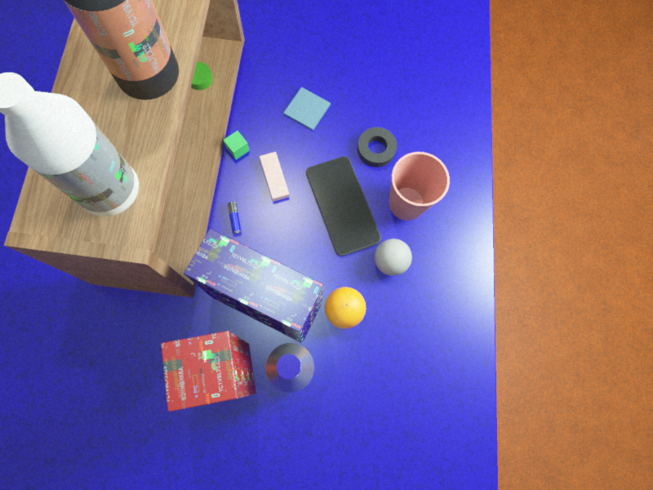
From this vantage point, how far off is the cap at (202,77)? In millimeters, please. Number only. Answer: 840
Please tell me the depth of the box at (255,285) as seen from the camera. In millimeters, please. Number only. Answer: 602
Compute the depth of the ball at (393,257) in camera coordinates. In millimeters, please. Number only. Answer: 748
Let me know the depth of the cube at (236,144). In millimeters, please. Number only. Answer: 816
